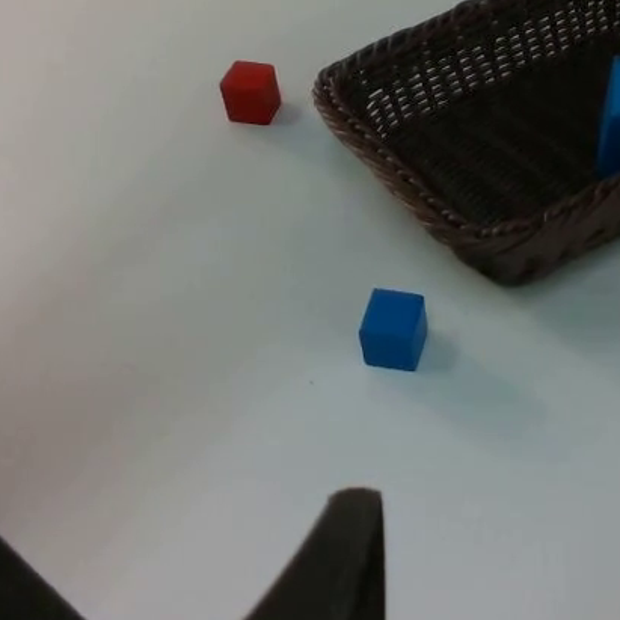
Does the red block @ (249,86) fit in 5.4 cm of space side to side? yes
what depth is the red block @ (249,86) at approx. 60.3 cm
